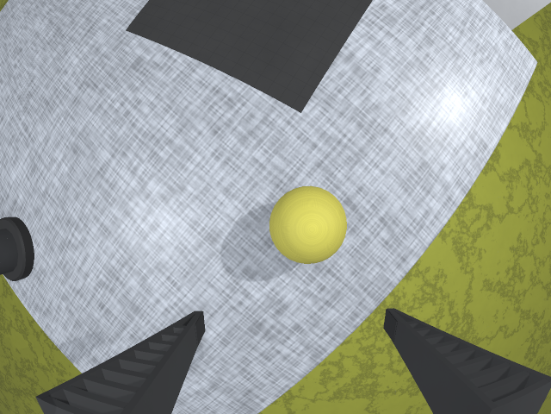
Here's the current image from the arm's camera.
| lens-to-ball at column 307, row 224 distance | 21.1 cm |
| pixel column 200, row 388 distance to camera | 28.7 cm |
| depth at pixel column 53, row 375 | 99.9 cm |
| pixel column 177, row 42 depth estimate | 27.3 cm |
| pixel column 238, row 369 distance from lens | 28.5 cm |
